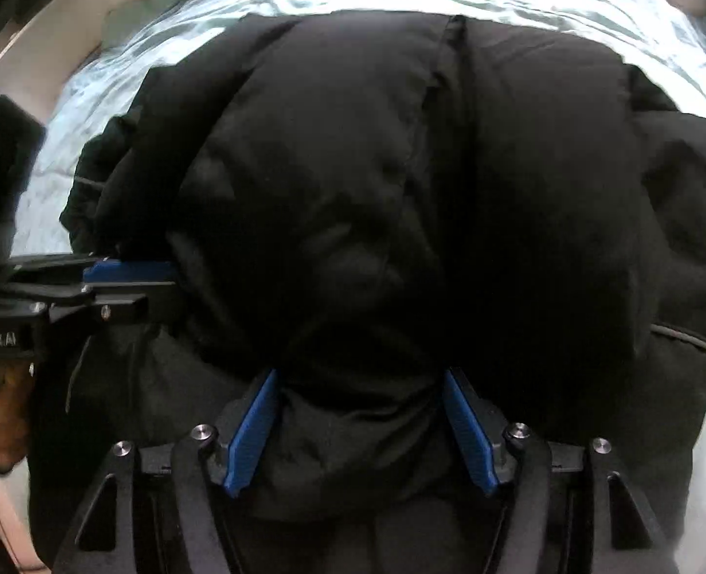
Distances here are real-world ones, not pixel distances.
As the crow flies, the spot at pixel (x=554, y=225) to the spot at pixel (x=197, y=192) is 0.132 m.
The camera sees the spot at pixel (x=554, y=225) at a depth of 0.076 m.
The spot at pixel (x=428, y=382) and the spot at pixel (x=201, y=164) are 0.127 m apart.
